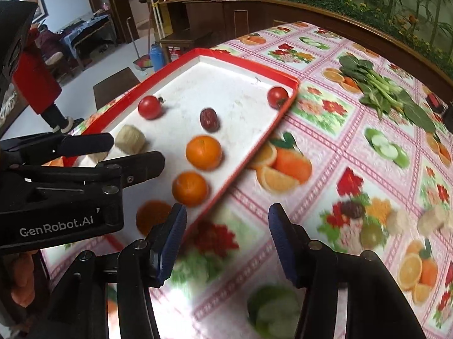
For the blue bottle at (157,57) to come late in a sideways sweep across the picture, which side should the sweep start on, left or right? Right
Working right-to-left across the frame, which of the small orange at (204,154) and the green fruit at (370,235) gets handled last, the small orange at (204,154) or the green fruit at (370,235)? The small orange
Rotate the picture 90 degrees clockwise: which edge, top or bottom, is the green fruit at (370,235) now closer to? Bottom
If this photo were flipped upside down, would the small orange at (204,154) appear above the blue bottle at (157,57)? Yes
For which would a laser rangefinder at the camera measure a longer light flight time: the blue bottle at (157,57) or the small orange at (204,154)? The blue bottle
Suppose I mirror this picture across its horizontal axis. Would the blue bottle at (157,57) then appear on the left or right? Left
